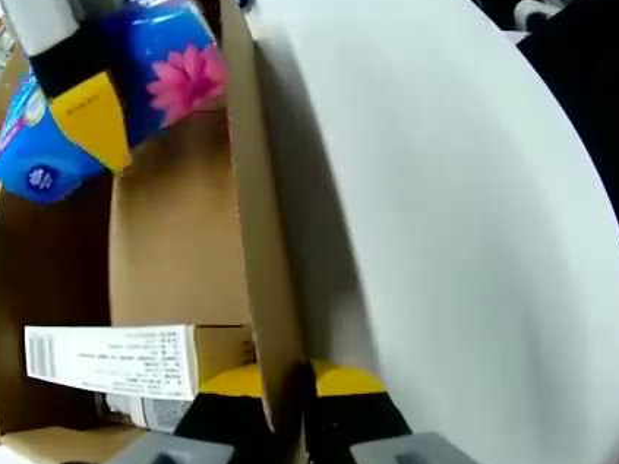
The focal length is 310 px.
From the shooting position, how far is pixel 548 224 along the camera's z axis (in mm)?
153

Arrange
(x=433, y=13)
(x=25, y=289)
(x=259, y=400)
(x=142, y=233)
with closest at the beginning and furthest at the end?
(x=259, y=400) → (x=25, y=289) → (x=142, y=233) → (x=433, y=13)

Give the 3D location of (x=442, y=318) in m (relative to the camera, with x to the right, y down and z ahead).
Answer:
(0.072, 0.046, 0.150)

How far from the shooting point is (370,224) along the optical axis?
0.563 feet

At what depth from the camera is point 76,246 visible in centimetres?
17.6

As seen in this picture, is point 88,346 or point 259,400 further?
point 88,346

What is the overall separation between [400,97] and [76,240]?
25.2 centimetres

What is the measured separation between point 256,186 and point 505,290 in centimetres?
14.4

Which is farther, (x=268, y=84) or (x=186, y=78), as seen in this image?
(x=268, y=84)

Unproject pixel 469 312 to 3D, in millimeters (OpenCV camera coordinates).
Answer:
(87, 43, 149)

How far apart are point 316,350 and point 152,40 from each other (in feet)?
0.533

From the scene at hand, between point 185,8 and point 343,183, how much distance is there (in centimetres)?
12.7

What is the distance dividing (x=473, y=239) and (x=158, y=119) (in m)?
0.173

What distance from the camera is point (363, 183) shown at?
0.179m

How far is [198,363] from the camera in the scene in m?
0.098

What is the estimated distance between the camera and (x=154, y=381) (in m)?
0.096

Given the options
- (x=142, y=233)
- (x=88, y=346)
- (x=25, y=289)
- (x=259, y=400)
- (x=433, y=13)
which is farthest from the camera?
(x=433, y=13)

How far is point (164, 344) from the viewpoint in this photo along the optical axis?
0.100 m

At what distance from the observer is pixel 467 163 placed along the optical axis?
17.4 centimetres

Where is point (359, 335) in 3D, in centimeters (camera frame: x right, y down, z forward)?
(2.7, 5.4, 15.5)

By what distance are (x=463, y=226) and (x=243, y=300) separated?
0.131m

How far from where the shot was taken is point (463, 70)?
0.196 m
